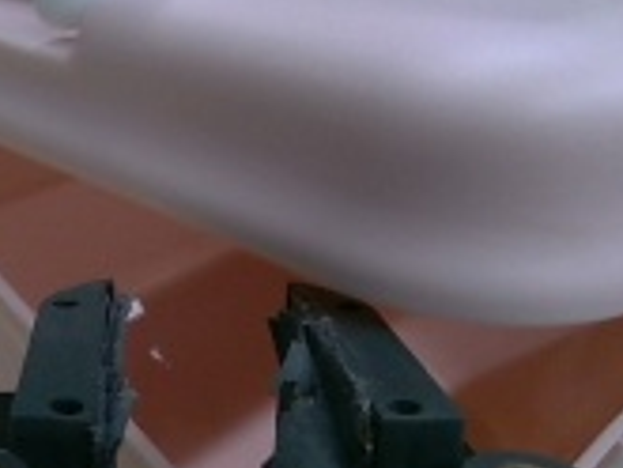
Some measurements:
**Question:** Looking at this photo, is pixel [235, 194] or pixel [613, 345] farther from where the picture was taken?
**Answer:** pixel [613, 345]

**Question:** between pixel [273, 39] and pixel [564, 386] which is further from camera
**Answer:** pixel [564, 386]

**Question:** I wonder if pixel [334, 435] is further away from the camera than pixel [179, 409]. True or false?
**Answer:** false

**Question:** How far away from the viewer does pixel [334, 130] sit, in inches?
**Answer:** 3.7 inches

